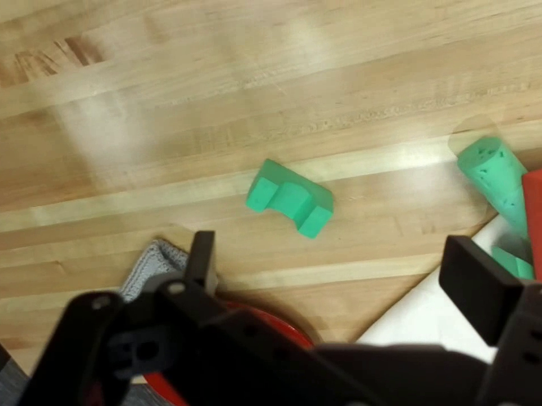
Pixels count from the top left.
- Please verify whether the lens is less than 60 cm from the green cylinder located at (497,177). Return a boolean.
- true
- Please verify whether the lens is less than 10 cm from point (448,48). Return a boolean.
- false
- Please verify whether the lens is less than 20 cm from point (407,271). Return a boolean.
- false
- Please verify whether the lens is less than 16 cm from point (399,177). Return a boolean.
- false
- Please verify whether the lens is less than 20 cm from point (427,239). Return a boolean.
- false
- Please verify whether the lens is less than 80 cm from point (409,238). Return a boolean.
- true
